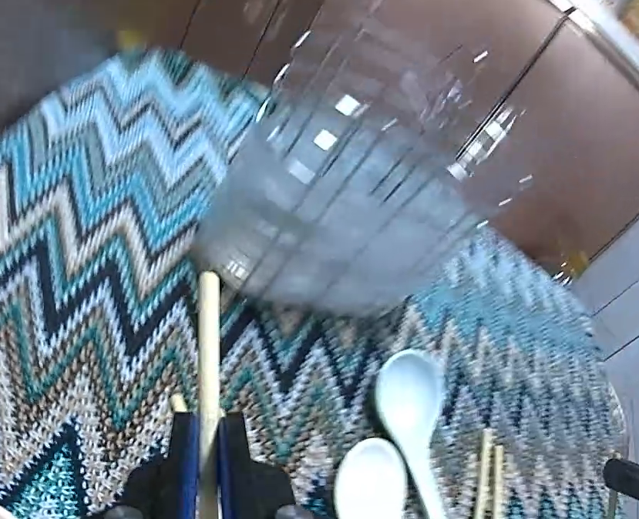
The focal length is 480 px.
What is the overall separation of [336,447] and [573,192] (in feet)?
3.38

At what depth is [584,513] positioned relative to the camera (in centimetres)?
30.7

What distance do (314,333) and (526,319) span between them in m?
0.26

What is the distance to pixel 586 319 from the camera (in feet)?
1.69

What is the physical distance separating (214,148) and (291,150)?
161 millimetres

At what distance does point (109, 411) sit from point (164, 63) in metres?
0.32

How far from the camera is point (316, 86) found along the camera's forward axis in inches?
7.54

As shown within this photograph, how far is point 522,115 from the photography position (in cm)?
97.4

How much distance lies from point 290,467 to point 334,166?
5.64 inches

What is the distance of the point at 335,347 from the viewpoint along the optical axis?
281 millimetres

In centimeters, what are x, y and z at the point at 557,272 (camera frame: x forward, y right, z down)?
(104.9, 58.5, 2.0)

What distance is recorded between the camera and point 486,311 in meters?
0.40

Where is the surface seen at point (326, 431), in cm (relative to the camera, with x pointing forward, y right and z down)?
(24.1, 0.6, 9.1)

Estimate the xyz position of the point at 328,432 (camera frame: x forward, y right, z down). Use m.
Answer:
(0.241, 0.007, 0.091)

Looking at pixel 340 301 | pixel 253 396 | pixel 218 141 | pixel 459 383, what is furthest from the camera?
pixel 218 141

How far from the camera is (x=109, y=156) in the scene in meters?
0.28

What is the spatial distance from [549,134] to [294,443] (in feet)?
3.29

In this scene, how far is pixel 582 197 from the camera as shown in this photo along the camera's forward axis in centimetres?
102.3

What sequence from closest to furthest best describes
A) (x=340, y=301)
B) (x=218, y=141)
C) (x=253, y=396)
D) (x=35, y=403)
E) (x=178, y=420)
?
(x=178, y=420), (x=35, y=403), (x=253, y=396), (x=340, y=301), (x=218, y=141)

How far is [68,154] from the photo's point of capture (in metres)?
0.26

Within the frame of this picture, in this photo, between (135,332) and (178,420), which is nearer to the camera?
(178,420)

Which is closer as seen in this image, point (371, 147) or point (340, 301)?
point (371, 147)
